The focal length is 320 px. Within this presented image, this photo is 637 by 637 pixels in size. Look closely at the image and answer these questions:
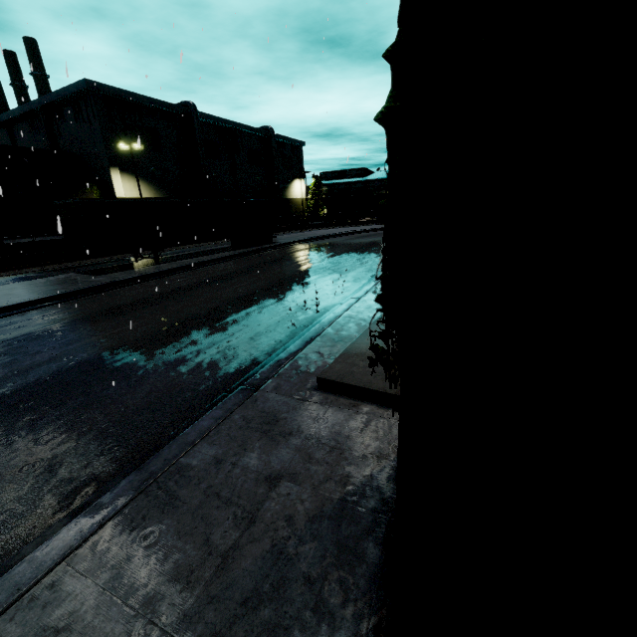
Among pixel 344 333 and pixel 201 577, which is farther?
pixel 344 333

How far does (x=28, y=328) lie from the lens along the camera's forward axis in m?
9.56

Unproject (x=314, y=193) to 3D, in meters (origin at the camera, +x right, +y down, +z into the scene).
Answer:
(-0.93, -26.06, 66.44)

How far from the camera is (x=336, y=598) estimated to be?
2.35 meters

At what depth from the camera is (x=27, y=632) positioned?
2.25m

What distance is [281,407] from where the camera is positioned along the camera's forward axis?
15.3ft

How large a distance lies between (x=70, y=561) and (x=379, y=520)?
2.69 m

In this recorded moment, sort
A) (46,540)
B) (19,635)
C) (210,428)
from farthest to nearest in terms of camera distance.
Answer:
(210,428), (46,540), (19,635)

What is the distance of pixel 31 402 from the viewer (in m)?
5.63

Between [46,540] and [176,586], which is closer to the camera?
[176,586]

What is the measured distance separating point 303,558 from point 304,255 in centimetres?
2018

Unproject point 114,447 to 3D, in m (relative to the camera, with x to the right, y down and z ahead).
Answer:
(-2.83, 1.79, 4.42)

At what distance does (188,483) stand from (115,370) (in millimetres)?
4334

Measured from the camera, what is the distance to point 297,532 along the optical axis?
285 centimetres

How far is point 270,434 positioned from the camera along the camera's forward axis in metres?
4.12

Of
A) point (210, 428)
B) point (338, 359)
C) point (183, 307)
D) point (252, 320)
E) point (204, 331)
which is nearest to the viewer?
point (210, 428)

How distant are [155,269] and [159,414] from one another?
14.6 meters

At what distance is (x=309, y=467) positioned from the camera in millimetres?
3562

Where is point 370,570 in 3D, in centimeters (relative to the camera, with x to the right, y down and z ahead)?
(41, 200, 252)

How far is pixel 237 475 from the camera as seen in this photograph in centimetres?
351

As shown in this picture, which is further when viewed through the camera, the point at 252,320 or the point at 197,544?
the point at 252,320

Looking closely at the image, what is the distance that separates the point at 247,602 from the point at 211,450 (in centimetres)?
179

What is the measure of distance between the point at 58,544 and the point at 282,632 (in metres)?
2.16
